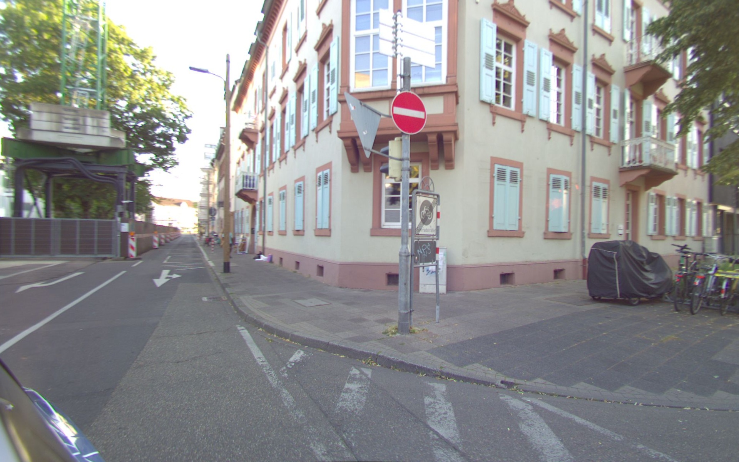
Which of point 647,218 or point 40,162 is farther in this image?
point 40,162

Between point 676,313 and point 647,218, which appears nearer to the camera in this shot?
point 676,313

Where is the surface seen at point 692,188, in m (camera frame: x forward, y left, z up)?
(17.68, -15.14, 1.87)

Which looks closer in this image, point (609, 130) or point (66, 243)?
point (609, 130)

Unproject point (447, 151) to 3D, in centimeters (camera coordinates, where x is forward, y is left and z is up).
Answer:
(857, -186, 171)

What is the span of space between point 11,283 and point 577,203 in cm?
1679

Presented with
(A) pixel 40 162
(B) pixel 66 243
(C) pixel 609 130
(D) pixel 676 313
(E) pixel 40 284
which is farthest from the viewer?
(A) pixel 40 162

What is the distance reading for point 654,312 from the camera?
23.0ft

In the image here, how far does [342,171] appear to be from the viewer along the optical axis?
31.7ft

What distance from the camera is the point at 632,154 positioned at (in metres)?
13.1

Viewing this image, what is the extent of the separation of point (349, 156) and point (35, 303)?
24.1ft

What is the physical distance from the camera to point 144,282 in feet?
37.9

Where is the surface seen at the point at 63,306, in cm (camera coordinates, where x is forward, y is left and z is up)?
(774, 605, -150)

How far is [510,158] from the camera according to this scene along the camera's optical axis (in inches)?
389

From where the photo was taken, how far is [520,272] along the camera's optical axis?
1006 centimetres

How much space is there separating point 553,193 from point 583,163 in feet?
6.08

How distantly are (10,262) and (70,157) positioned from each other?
9658mm

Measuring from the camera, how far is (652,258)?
7291 mm

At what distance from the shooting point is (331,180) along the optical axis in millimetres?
10340

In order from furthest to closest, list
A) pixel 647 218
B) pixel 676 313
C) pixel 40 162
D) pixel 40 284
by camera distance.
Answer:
1. pixel 40 162
2. pixel 647 218
3. pixel 40 284
4. pixel 676 313

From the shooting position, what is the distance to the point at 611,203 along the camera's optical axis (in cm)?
1307

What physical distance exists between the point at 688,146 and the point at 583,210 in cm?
999

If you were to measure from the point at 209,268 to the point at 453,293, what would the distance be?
451 inches
